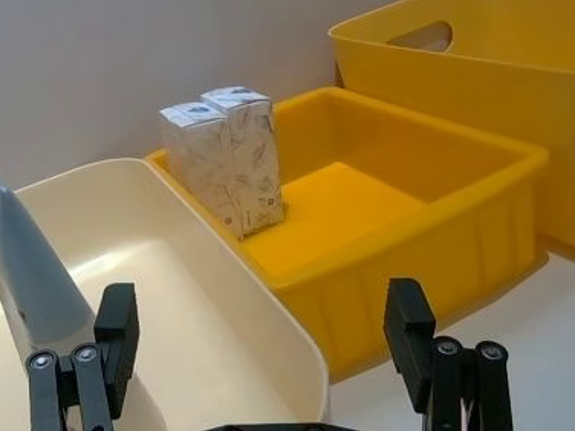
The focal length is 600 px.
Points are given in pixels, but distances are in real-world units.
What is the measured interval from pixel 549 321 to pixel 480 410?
0.198 metres

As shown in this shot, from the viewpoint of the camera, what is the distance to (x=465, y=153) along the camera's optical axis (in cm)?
38.3

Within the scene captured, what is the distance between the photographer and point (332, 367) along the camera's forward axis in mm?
318

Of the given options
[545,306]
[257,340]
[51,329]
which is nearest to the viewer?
[51,329]

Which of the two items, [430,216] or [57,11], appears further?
[57,11]

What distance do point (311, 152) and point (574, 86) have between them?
0.849 ft

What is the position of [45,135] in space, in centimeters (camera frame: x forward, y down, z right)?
(44.1, -6.1, -18.3)

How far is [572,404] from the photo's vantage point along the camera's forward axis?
0.280 metres

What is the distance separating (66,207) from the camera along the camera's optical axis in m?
0.458

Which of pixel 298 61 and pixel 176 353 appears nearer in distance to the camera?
pixel 176 353

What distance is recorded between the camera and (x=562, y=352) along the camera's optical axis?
307mm

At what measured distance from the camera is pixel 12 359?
1.278ft

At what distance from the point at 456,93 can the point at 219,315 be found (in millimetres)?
199

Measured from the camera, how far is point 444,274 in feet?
1.068

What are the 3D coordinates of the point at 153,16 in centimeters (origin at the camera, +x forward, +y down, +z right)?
(44.7, -15.3, -10.2)

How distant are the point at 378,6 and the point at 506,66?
0.229 metres

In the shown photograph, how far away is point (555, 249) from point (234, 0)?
0.295m

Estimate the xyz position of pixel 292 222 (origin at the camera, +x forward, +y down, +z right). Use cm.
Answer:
(46.8, 0.5, 0.3)

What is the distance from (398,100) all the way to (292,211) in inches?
4.68

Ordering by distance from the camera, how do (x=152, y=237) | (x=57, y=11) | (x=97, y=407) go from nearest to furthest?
1. (x=97, y=407)
2. (x=57, y=11)
3. (x=152, y=237)

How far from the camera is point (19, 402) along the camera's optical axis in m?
0.352

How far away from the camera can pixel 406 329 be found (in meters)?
0.170

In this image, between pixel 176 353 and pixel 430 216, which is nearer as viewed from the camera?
pixel 430 216
